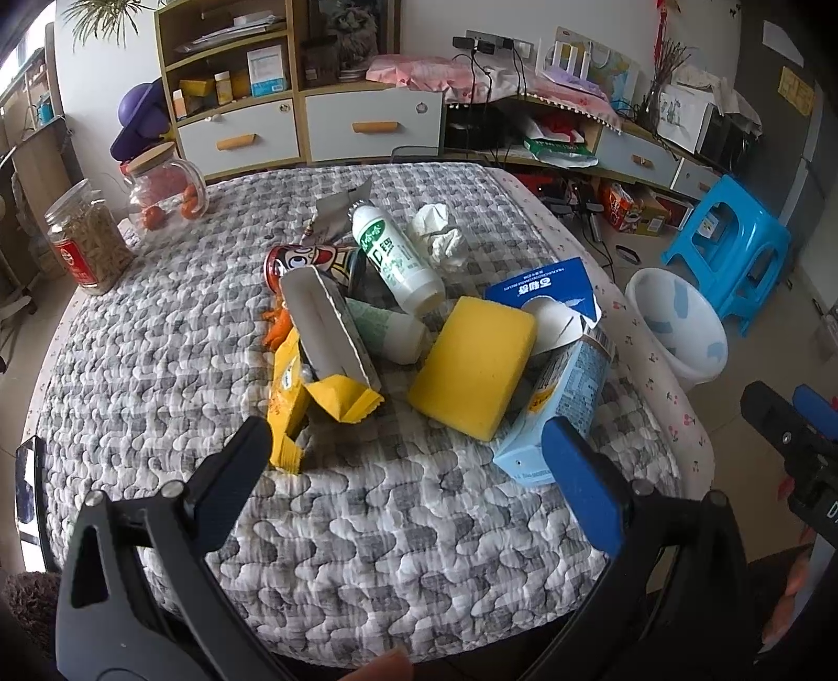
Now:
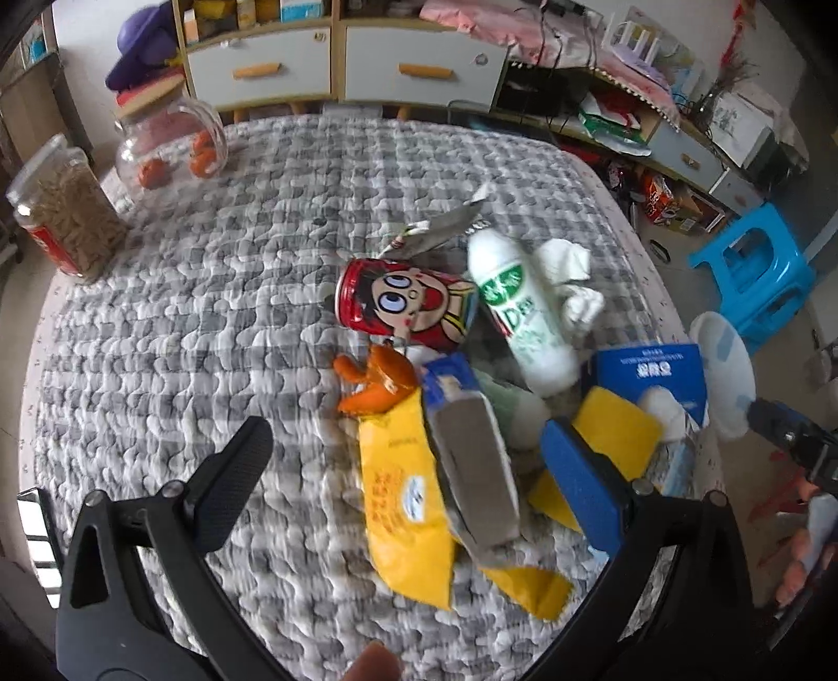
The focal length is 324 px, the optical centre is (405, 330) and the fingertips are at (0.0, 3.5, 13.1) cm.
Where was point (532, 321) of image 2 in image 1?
[391, 253]
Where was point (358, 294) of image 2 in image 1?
[276, 261]
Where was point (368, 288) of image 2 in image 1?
[283, 257]
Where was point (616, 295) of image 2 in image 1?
[521, 258]
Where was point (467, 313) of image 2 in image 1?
[349, 262]
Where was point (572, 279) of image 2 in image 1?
[438, 231]
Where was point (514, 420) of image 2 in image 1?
[388, 333]
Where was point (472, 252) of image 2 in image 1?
[354, 222]
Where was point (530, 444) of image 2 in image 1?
[410, 358]
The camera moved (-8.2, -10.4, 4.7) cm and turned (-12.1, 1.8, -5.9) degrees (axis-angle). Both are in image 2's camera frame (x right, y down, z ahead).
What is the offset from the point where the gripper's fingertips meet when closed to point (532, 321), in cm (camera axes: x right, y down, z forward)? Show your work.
In image 1: (391, 253)
Lens distortion: small
Corrected for the turn = (391, 253) rotated by (12.1, -1.8, 5.9) degrees = (392, 174)
Disparity in y = 174 - 321 = -147 px
Pixels from centre = 174 - 330 = -156 px
Depth = (focal length * move down - pixels from centre * move ahead) / disparity = (324 * (-10.4) - (-156) * 4.7) / (-147) = (-3369.6 - (-733.2)) / (-147) = -2636.4 / (-147) = 17.9 cm
Right of the camera: about 7.5 cm
Down from the camera: about -0.5 cm
Offset = (right, down, depth) - fingertips = (7.5, -0.5, 17.9) - (0.0, 3.5, 13.1) = (7.5, -4.0, 4.8) cm
Would closing now pinch that exact spot? no
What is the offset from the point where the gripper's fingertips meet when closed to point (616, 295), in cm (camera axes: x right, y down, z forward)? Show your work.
In image 1: (521, 258)
Lens distortion: large, but it mostly cancels out here
Corrected for the turn = (521, 258) rotated by (12.1, -1.8, 5.9) degrees = (528, 196)
Disparity in y = 196 - 295 = -99 px
Pixels from centre = 196 - 330 = -134 px
Depth = (focal length * move down - pixels from centre * move ahead) / disparity = (324 * (-10.4) - (-134) * 4.7) / (-99) = (-3369.6 - (-629.8)) / (-99) = -2739.8 / (-99) = 27.7 cm
Right of the camera: about 21.5 cm
Down from the camera: about -3.5 cm
Offset = (right, down, depth) - fingertips = (21.5, -3.5, 27.7) - (0.0, 3.5, 13.1) = (21.5, -7.0, 14.6) cm
Would closing now pinch that exact spot? no
